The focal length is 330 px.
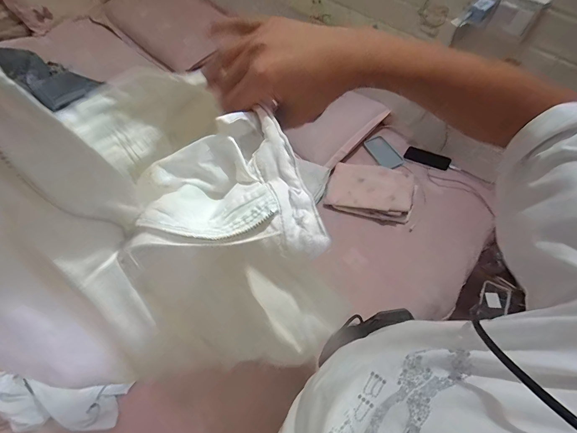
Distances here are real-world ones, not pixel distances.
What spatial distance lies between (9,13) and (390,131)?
1.81 m

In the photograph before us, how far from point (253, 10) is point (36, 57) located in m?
0.99

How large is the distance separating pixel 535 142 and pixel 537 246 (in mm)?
96

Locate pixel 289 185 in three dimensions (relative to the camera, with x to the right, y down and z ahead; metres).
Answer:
(0.001, -0.027, 0.279)

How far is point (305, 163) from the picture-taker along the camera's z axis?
1033 millimetres

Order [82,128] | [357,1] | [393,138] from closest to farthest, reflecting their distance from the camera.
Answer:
[82,128] < [357,1] < [393,138]

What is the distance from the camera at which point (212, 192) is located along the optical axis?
0.30 metres

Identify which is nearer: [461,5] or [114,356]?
[114,356]

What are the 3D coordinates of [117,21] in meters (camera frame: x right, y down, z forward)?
(-0.858, -0.975, 1.631)

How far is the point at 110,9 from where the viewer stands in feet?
5.37

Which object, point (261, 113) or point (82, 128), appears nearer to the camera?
point (261, 113)

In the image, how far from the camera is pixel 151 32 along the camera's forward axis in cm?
159.3

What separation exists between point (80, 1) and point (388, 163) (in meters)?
1.71

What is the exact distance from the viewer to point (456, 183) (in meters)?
1.00

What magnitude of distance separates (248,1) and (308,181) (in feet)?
3.22

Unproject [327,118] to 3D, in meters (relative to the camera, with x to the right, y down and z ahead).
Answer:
(0.124, -0.314, 1.039)

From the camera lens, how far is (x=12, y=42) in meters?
1.56

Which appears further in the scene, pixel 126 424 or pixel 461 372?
pixel 126 424

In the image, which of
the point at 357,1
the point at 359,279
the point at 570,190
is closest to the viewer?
the point at 570,190

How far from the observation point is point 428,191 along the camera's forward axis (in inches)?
39.04

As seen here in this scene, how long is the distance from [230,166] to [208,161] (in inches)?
0.76

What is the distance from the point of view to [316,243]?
0.27m

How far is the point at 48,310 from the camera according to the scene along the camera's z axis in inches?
8.18
